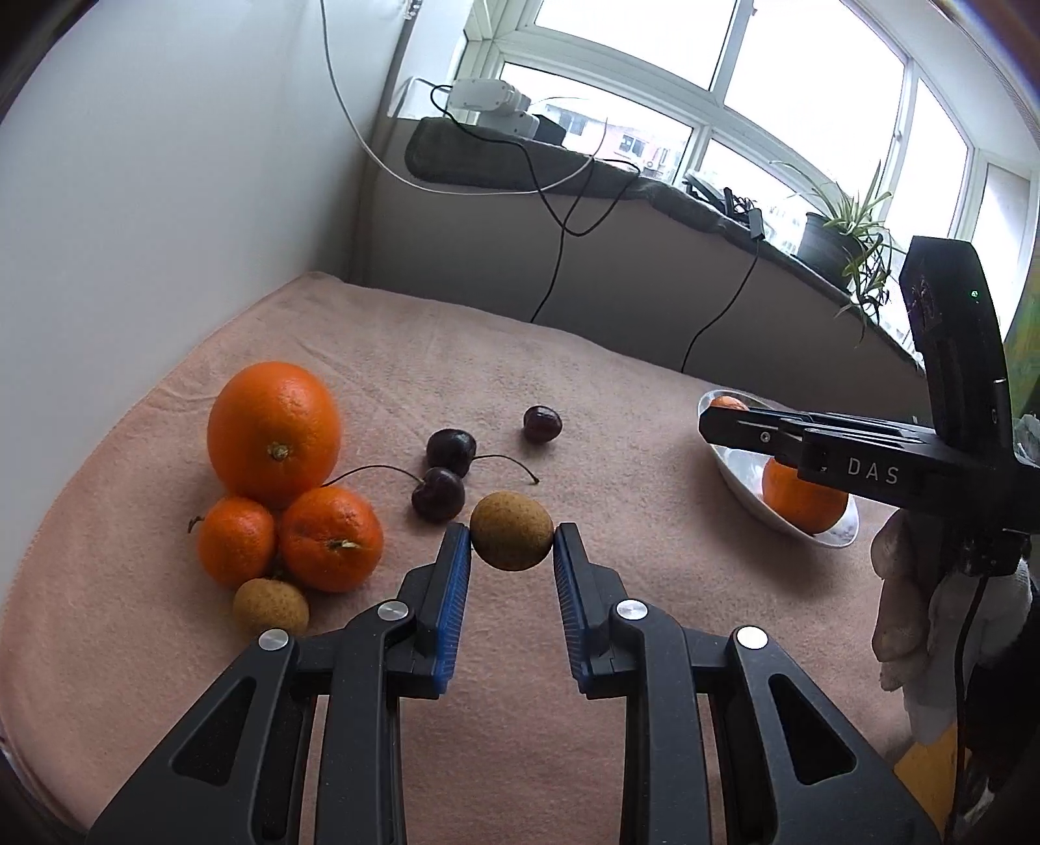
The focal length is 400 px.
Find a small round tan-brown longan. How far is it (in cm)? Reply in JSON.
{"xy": [511, 530], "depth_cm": 11.2}
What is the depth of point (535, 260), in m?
0.478
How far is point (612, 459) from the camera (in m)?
0.260
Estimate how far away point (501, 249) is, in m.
0.472
